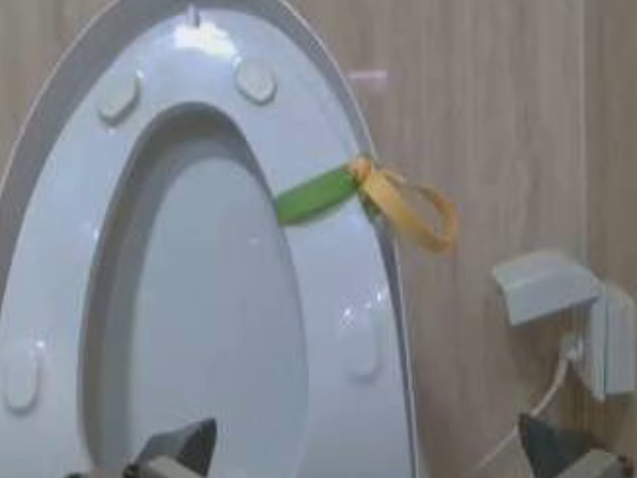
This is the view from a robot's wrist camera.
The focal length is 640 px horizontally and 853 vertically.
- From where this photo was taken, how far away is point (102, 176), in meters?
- 0.592 m
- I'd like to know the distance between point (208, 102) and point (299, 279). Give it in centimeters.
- 15.4 cm
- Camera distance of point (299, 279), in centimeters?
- 55.8 cm
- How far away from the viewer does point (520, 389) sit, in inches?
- 36.8 in
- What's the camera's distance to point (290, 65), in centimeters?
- 59.8 cm
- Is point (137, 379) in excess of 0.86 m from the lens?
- No
